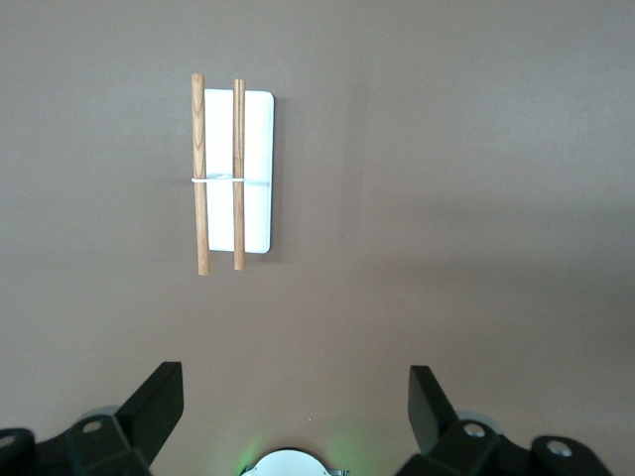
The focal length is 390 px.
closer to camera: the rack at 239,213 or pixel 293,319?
The rack at 239,213.
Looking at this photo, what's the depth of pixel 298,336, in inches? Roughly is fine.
25 inches.
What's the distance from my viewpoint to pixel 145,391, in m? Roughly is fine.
0.13 meters.
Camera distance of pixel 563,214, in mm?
578 millimeters.
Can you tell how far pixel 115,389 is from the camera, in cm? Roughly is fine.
68 centimeters.
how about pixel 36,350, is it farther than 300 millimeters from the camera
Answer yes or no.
Yes.
